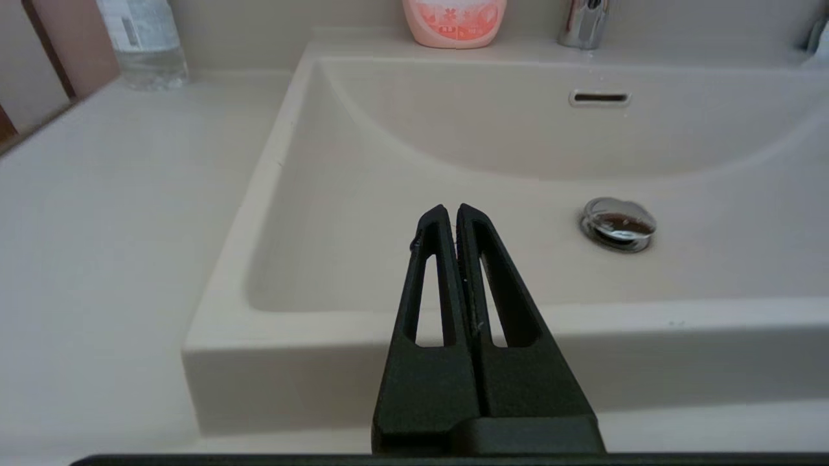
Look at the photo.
Find the true width of the chrome drain plug. Use mm. 66 mm
Depth of the cream sink basin from the viewer in mm? 379 mm
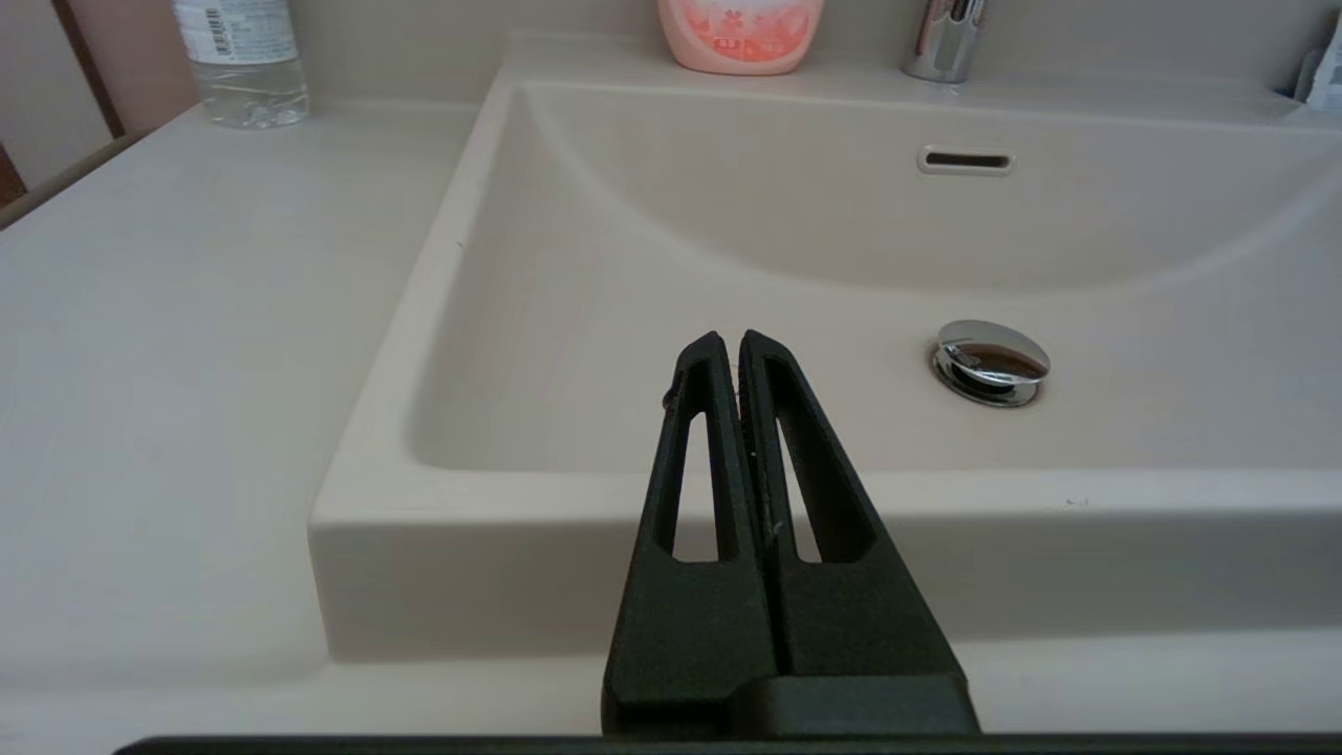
Find the true width of the drain plug. Use mm. 64 mm
Depth of the drain plug from the viewer in mm? 397 mm
